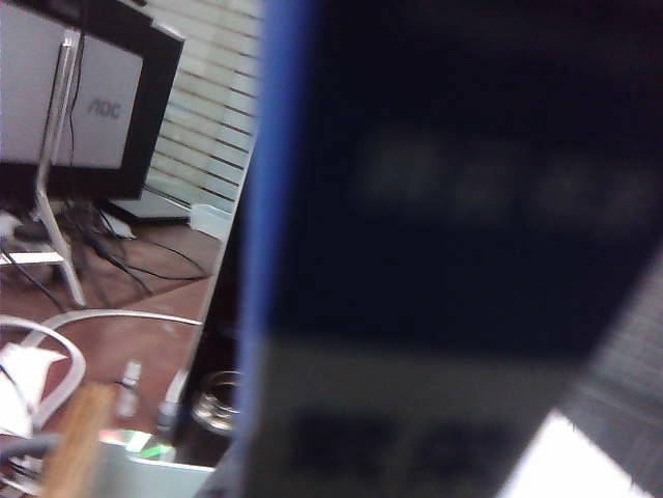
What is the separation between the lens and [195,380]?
49.3cm

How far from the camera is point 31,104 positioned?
71.8cm

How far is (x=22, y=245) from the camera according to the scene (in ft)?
2.716

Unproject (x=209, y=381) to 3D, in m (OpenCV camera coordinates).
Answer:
(-0.139, 0.140, 0.503)

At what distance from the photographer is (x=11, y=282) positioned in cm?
80.6

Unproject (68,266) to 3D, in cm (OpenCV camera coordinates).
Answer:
(-48.1, 2.8, 83.8)

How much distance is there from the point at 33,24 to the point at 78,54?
0.075 m

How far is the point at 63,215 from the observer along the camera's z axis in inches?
35.13

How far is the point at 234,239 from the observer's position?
44.2cm

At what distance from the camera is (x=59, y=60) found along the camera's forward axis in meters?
0.729

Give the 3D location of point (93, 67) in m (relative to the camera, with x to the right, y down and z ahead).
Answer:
(-0.410, -0.303, 0.786)

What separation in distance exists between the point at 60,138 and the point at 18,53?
0.139m

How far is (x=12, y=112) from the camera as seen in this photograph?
70.0 centimetres

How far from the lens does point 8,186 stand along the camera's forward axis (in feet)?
2.450

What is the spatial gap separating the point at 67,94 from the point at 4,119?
0.098m

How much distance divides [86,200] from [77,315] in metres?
0.214
